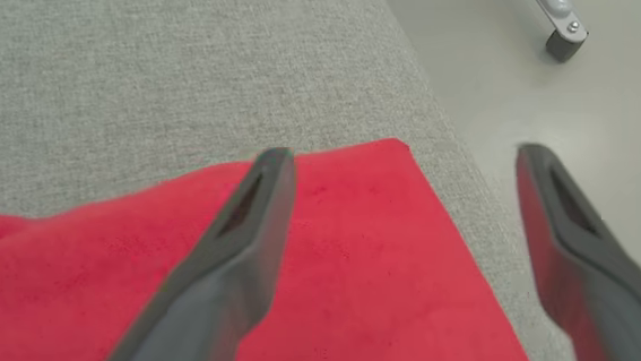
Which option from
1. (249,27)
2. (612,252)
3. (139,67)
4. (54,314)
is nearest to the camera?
(612,252)

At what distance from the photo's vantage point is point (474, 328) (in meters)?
0.19

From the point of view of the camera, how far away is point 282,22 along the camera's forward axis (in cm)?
27.7

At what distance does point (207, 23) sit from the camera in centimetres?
26.7

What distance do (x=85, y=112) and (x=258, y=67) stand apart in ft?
0.24

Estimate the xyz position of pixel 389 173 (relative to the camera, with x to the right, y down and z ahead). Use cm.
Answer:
(2.7, -0.3, 21.6)

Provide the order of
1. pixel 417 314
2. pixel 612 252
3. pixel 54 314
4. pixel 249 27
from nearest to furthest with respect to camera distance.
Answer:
pixel 612 252, pixel 54 314, pixel 417 314, pixel 249 27

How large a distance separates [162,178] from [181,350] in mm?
152

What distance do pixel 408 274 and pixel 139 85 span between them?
135mm

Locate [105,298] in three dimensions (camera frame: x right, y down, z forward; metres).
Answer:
(-0.058, 0.031, 0.162)

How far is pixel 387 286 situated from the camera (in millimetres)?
186

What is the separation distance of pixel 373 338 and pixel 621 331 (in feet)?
0.37

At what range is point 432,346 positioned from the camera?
0.18 metres

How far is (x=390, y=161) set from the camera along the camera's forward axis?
221 millimetres

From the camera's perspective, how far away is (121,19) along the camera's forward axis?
0.26 meters

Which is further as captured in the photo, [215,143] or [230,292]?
[215,143]

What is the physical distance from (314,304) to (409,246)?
4.3 cm

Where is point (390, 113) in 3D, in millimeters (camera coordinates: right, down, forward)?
(32, -31, 255)

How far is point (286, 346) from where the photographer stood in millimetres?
166

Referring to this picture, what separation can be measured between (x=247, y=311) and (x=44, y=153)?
6.24 inches

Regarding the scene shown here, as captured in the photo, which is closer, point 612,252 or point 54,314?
point 612,252

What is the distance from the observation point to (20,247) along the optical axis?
16.0 cm
